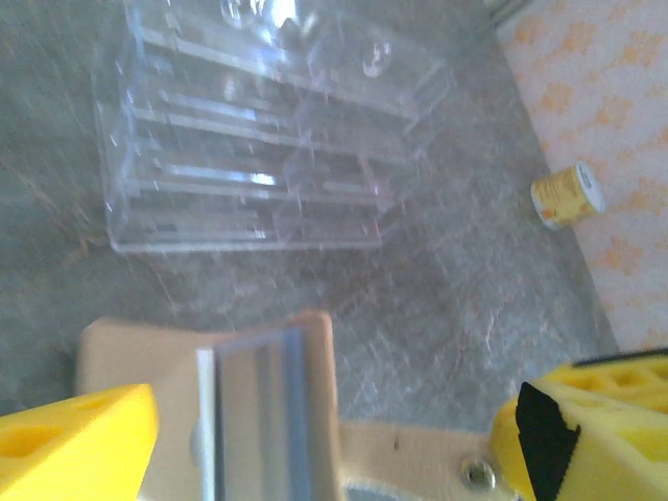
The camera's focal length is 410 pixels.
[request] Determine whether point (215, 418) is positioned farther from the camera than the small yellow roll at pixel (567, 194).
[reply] No
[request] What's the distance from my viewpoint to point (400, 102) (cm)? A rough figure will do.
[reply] 29 cm or so.
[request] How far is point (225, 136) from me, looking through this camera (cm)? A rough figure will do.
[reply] About 24 cm from the camera.
